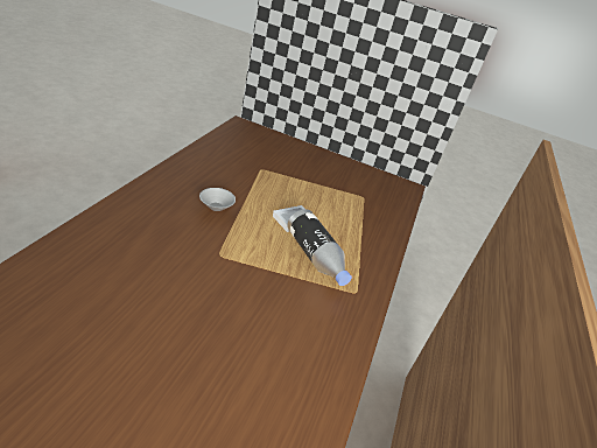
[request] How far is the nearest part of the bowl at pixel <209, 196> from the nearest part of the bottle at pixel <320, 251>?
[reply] around 5.4 inches
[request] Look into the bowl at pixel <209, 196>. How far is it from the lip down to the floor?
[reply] around 1.0 inches
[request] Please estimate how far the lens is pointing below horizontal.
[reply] around 35 deg
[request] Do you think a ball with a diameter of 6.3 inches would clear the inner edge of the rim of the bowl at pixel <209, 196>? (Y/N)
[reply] N
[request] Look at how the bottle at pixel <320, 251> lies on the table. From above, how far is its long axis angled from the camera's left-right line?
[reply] around 63 deg
